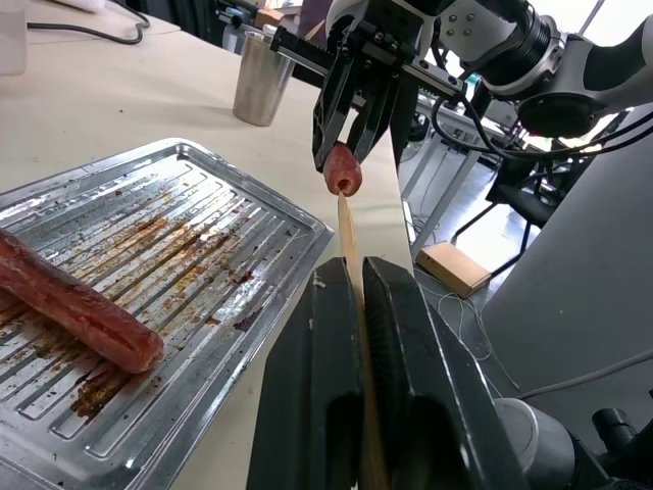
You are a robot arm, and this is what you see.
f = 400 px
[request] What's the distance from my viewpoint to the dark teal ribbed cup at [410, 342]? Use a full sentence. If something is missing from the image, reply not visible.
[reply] not visible
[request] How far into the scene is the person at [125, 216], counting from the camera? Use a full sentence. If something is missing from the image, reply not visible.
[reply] not visible
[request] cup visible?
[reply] yep
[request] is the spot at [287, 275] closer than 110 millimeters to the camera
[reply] nope
